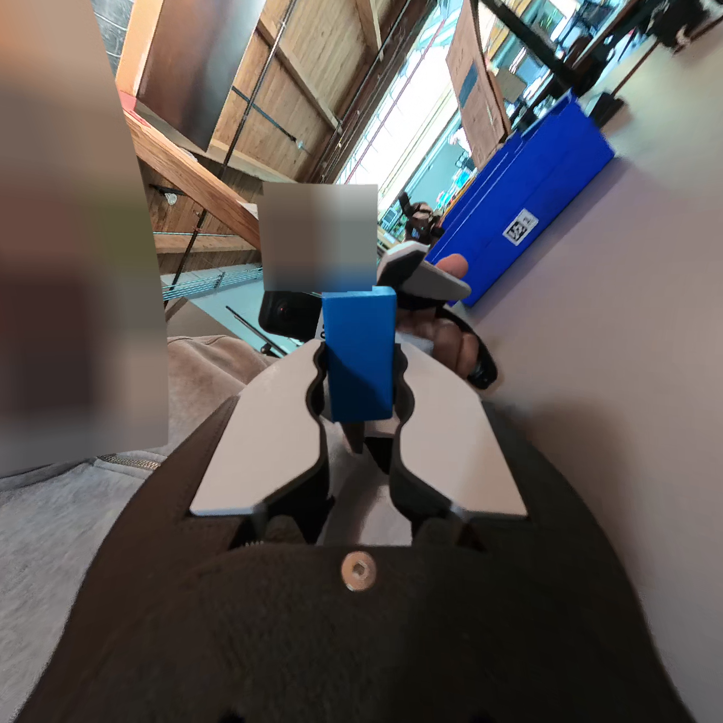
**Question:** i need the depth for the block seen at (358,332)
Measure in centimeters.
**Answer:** 12.5

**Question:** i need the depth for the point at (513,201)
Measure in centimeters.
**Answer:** 43.7

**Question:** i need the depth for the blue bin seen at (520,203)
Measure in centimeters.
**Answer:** 43.7

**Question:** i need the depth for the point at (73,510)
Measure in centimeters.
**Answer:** 20.0

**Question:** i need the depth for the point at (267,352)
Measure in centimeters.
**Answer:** 104.3

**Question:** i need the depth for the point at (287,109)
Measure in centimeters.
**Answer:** 427.9

